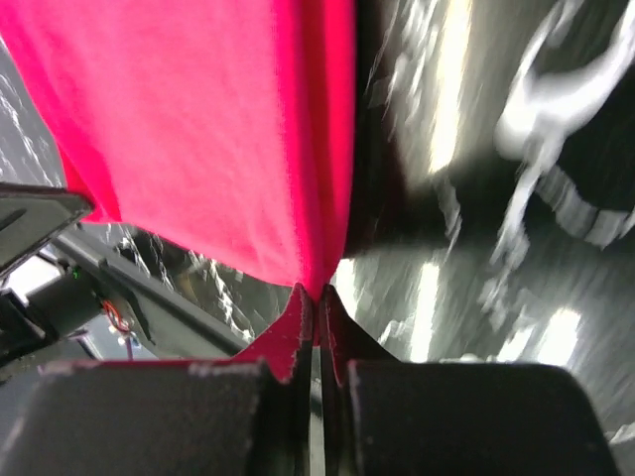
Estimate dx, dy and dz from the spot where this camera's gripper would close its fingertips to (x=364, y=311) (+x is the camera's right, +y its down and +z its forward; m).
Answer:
(0.021, 0.012, 0.025)

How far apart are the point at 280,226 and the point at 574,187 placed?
0.321ft

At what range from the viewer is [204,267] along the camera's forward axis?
257 mm

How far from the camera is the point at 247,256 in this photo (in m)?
0.187

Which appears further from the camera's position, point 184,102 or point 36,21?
point 36,21

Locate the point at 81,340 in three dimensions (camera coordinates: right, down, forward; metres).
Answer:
(-0.454, 0.187, 0.730)

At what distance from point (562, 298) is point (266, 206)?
0.106m

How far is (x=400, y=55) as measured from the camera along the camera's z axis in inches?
4.15

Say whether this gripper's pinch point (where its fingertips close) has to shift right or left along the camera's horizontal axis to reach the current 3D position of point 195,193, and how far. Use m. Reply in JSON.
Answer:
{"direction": "left", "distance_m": 0.061}

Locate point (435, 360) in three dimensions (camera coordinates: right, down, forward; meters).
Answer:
(0.047, 0.049, 0.161)

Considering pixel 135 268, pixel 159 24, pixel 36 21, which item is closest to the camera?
pixel 159 24

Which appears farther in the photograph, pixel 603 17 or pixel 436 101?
pixel 436 101

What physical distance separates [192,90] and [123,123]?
7.3 centimetres

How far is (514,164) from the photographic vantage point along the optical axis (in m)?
0.102

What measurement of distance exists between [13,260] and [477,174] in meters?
0.271

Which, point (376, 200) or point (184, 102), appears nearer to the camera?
point (376, 200)

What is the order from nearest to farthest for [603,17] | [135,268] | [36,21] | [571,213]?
[603,17], [571,213], [36,21], [135,268]

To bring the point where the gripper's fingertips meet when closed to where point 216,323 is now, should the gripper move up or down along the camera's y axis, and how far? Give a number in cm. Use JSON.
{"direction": "down", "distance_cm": 4.4}

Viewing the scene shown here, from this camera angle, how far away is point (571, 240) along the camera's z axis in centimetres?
10.2

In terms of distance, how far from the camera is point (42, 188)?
0.244 m

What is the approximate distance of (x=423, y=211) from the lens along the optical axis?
0.127 metres

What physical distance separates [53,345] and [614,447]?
0.484 m

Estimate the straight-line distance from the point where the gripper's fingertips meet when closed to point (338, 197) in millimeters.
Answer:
43

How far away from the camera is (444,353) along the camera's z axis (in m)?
0.156

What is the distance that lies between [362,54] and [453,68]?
2.8 cm

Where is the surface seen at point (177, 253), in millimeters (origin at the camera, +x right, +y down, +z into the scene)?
(-102, 8, 274)

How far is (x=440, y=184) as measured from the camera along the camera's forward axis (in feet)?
0.388
